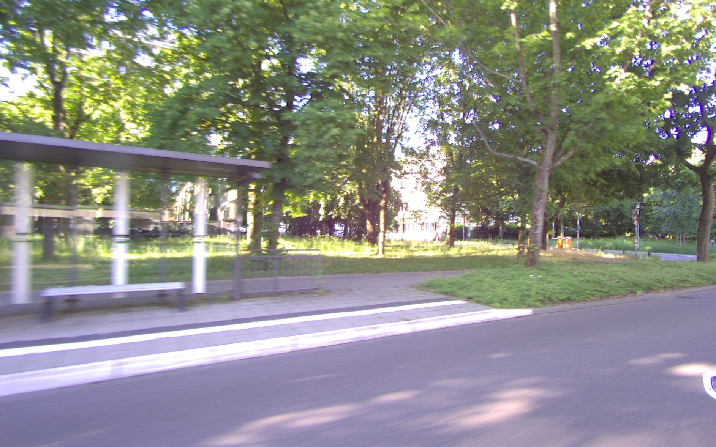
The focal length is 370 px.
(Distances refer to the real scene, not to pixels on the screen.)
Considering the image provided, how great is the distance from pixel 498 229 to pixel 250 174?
47558mm

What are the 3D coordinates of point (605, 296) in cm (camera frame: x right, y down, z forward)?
(594, 167, 894)

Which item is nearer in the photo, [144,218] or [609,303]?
[609,303]

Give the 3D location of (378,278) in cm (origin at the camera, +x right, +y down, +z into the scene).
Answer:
(56, 145, 1029)

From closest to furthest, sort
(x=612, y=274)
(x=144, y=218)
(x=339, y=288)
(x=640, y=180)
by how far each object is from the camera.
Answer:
(x=339, y=288) → (x=612, y=274) → (x=640, y=180) → (x=144, y=218)

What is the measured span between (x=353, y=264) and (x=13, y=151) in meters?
8.95

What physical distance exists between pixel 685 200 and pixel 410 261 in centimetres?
3227

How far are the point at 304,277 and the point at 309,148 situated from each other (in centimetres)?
326

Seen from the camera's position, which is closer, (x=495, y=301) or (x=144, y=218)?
(x=495, y=301)

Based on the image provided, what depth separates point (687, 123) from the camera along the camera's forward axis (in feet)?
56.4

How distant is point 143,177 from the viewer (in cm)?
1009

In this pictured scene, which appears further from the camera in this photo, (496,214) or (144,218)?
(496,214)

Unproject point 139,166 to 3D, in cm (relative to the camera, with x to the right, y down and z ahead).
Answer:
(-370, -93, 636)

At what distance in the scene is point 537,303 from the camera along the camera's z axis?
307 inches

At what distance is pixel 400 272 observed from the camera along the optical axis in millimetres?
11546

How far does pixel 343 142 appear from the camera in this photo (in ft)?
29.7

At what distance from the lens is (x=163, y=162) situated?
608cm

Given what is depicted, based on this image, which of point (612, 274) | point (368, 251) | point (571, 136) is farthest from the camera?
point (368, 251)

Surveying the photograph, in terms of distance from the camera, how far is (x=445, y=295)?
7.93 metres

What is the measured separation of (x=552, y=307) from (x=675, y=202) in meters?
36.0

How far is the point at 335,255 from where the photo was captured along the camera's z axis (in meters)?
15.7

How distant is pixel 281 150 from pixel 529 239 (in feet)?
24.6

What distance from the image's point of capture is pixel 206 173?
23.1ft
